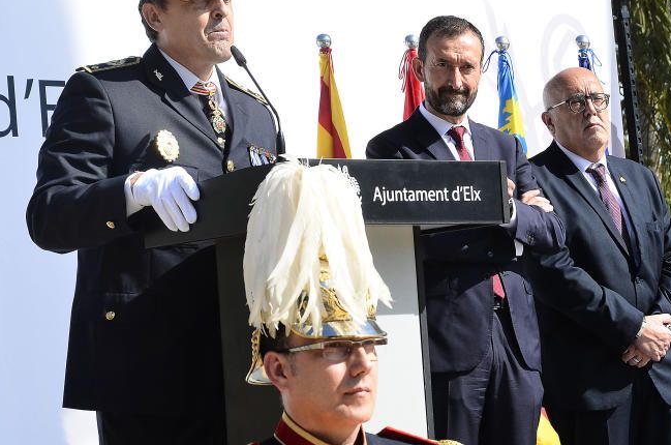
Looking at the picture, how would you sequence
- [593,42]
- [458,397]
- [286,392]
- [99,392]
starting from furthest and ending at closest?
[593,42]
[458,397]
[99,392]
[286,392]

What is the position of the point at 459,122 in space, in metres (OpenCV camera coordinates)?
(0.39, -0.31, 4.26)

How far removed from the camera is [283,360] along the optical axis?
98.1 inches

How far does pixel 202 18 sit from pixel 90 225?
0.63 metres

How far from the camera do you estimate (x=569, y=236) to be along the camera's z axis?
4629 mm

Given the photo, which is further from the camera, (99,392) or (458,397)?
(458,397)

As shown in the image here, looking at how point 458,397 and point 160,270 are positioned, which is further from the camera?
point 458,397

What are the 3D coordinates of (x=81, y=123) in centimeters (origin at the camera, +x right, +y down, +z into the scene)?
(-62, -24, 335)

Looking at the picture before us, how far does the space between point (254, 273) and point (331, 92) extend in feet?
12.9

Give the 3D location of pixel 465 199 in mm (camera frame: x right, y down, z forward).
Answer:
(286, -51, 2995)

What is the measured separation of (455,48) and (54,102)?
236cm

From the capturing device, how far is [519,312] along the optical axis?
4.18 metres

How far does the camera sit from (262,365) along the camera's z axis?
2534 mm

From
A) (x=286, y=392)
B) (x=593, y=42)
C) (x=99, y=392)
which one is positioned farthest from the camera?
(x=593, y=42)

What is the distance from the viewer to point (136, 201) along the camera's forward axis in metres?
3.01

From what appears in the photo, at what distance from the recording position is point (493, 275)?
4129 millimetres

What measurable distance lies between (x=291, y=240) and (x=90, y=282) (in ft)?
3.54

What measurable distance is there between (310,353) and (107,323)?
37.2 inches

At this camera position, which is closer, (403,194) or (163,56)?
(403,194)

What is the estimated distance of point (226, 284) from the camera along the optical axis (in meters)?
2.89

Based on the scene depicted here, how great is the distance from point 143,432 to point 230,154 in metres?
0.70

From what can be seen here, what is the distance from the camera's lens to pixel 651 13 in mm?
11668

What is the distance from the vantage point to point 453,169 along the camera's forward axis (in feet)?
9.80
